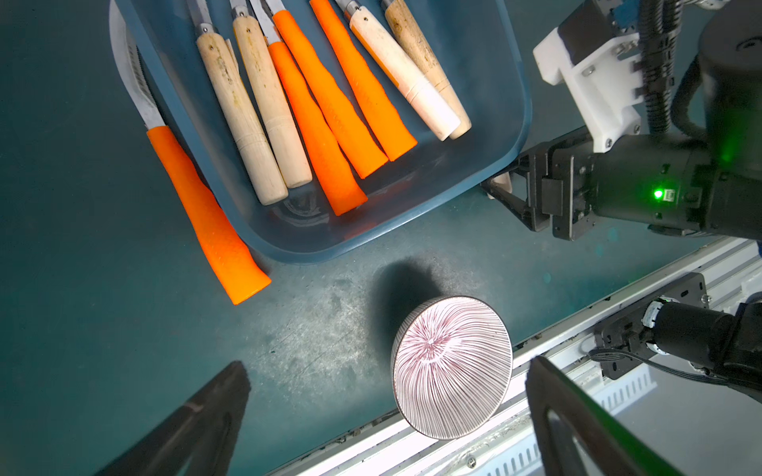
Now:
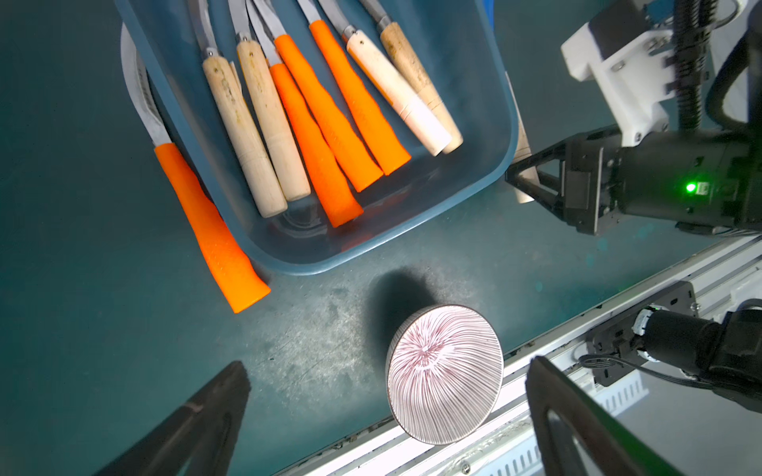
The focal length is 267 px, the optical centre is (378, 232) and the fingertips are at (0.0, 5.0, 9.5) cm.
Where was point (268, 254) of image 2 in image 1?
[268, 243]
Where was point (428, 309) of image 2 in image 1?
[434, 301]
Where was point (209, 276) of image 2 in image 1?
[207, 267]
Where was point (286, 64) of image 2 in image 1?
[286, 43]
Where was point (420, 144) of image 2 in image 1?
[426, 129]
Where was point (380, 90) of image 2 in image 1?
[384, 70]
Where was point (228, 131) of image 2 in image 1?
[225, 113]
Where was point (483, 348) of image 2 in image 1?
[491, 340]
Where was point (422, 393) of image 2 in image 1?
[428, 386]
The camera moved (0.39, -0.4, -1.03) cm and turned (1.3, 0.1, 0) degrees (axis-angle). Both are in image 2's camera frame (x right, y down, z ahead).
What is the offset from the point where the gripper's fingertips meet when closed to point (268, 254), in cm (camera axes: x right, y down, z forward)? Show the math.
Same point in image 1: (268, 243)
Lens distortion: small
Corrected for the turn = (268, 243) rotated by (-1.3, -0.1, 0) degrees = (267, 249)
Parallax in y = 249 - 254 = -5 px, too small to triangulate
Depth ≈ 18.0 cm
Right of the camera = (x - centre x) × depth / focal length = (268 - 378) × 18.0 / 267 = -7.4 cm
Down from the camera = (y - centre y) × depth / focal length = (254 - 232) × 18.0 / 267 = 1.5 cm
From the fingertips = (right, down, depth) - fingertips = (-7.4, 1.5, 18.0) - (0.0, 5.0, 9.5) = (-7.4, -3.5, 8.5) cm
If I closed now, would that point be between the fingertips? no
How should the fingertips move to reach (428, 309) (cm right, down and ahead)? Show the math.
Same point in image 1: (434, 301)
Lens distortion: small
Corrected for the turn = (434, 301) rotated by (-1.3, -0.1, 0) degrees = (434, 307)
Parallax in x = 434 - 428 = 6 px, too small to triangulate
Depth ≈ 22.9 cm
Right of the camera ≈ 4.3 cm
Down from the camera ≈ 6.2 cm
From the fingertips = (right, down, depth) - fingertips = (4.3, 6.2, 22.9) - (0.0, 5.0, 9.5) = (4.3, 1.2, 13.4) cm
If I closed now, would that point be between the fingertips? no
